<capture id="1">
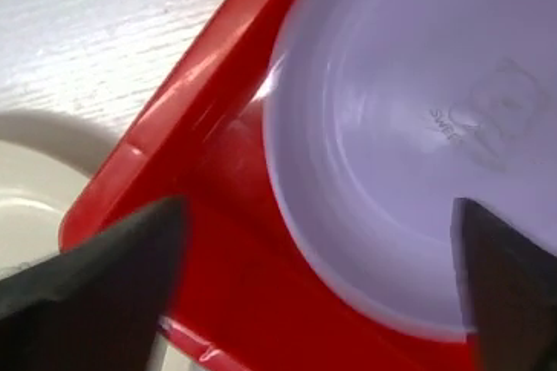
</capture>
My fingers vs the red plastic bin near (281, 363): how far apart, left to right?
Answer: left 1.9cm
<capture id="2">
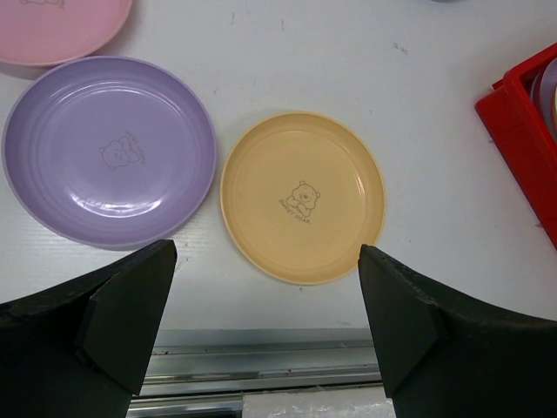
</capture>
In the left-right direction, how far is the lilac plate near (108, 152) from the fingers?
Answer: left 17.3cm
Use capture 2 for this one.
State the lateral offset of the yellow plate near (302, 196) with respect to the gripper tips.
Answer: right 3.3cm
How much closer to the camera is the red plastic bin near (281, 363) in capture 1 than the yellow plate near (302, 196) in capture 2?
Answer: 15.8cm
